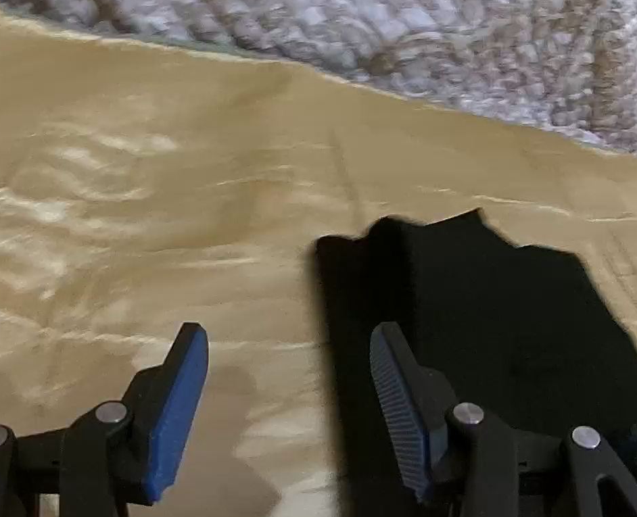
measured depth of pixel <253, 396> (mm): 167
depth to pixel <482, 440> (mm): 72
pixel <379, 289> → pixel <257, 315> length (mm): 62
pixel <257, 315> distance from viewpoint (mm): 195
